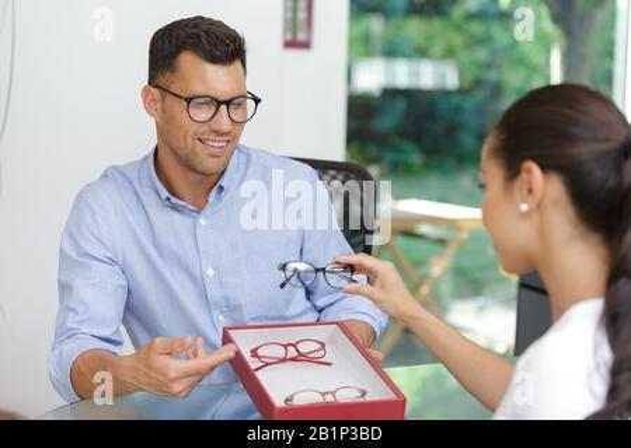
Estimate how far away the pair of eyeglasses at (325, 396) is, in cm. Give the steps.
Edges: (284, 398), (367, 392)
Actual size ~ 11.8 cm
Size in pixels = sqrt((367 - 284)**2 + (398 - 392)**2) = 83 px
Focal length ~ 920 px
Distance = focal length * actual size / size in pixels = 920 * 11.8 / 83 = 130.8 cm
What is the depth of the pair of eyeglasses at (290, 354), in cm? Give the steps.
Edges: (250, 357), (326, 351)
Actual size ~ 12.1 cm
Size in pixels = sqrt((326 - 250)**2 + (357 - 351)**2) = 76 px
Distance = focal length * actual size / size in pixels = 920 * 12.1 / 76 = 146.5 cm
